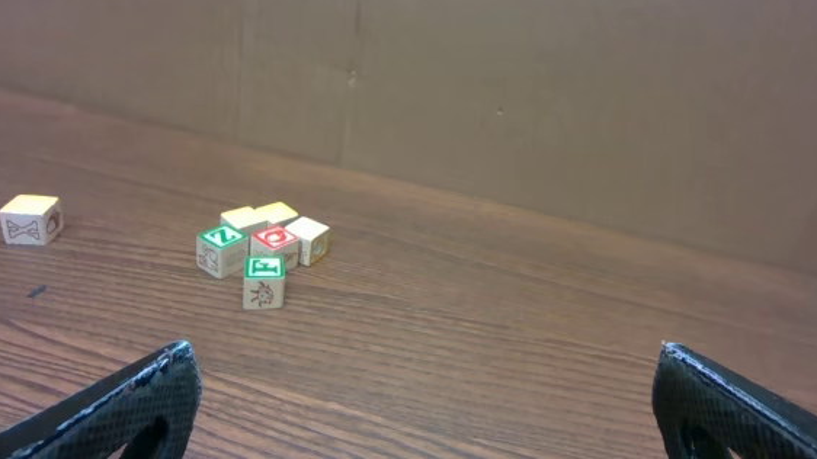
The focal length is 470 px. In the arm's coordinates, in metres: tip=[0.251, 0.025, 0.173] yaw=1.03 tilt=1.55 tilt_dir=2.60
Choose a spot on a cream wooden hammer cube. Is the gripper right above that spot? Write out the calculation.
Cream wooden hammer cube: pixel (31, 212)
Where the gripper would land: below the image
Offset right in the image ~ -0.291 m
Offset up in the image ~ 0.258 m
Image right, in the arm's axes = (cos(yaw), sin(yaw)) = (cos(1.03), sin(1.03)) = (0.515, 0.857)
Image up, in the arm's axes = (-sin(yaw), cos(yaw)) = (-0.857, 0.515)
Move = offset right * image right + offset up * image up = -0.291 * (0.515, 0.857) + 0.258 * (-0.857, 0.515) = (-0.371, -0.117) m
Target = tip + move = (0.251, 0.025) + (-0.371, -0.117) = (-0.120, -0.092) m
Distance to move = sqrt((-0.371)**2 + (-0.117)**2) = 0.389 m
Lined up (within 0.02 m)? 0.389 >= 0.02, so no
